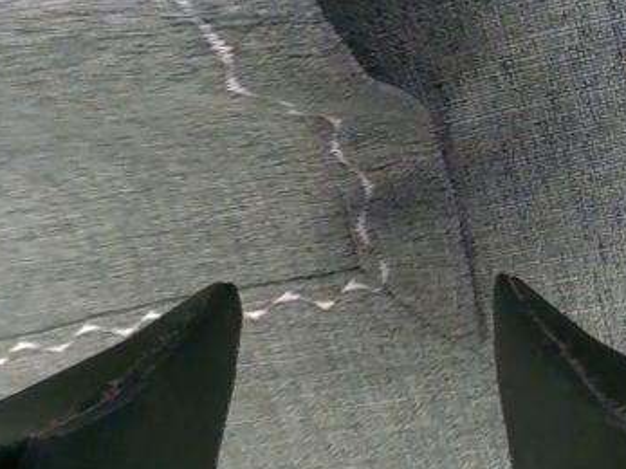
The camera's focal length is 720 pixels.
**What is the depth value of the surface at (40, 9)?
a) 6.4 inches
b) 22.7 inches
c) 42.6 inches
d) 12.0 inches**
a

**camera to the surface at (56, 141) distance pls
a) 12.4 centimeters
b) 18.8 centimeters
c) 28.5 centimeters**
b

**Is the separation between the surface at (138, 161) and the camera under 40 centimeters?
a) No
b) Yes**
b

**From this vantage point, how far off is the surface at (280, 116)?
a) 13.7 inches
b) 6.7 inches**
b

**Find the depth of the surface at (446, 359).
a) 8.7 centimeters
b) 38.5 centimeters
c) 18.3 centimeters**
c

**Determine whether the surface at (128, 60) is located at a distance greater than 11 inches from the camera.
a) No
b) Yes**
a

